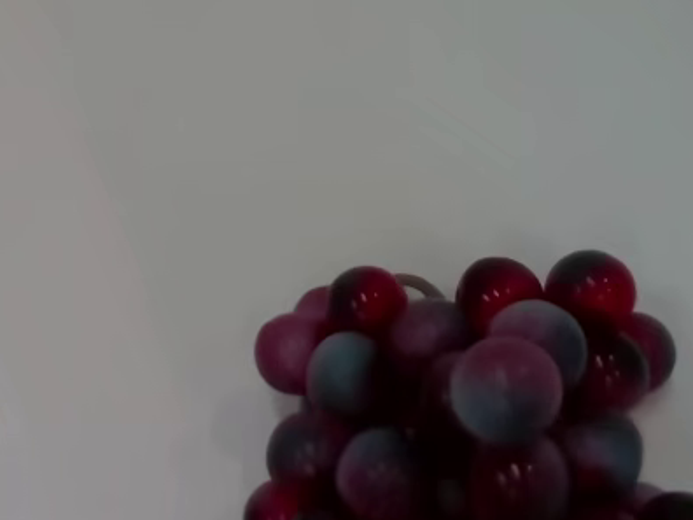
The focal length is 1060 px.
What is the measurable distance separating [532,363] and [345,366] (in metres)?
0.047

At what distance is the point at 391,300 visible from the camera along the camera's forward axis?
24.0 centimetres

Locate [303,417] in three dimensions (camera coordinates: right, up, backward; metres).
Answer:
(-0.009, -0.035, -0.233)

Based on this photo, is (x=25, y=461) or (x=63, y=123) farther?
(x=63, y=123)

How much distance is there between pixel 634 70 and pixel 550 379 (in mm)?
134

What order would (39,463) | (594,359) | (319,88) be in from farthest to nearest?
(319,88), (39,463), (594,359)

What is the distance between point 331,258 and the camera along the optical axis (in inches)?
11.12

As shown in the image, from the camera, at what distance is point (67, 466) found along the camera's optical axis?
0.265 meters

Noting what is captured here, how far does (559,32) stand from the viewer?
0.310m

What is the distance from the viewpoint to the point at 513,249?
0.909ft

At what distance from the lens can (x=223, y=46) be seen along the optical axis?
1.060 ft

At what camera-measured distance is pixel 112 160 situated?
308mm

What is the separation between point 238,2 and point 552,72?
98 mm

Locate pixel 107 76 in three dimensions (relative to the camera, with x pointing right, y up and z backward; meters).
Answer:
(-0.073, 0.056, -0.324)

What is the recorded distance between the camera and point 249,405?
26.6 cm

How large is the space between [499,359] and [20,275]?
0.155 m

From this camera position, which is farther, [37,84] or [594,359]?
[37,84]

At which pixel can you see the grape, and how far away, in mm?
(492, 461), 202 mm
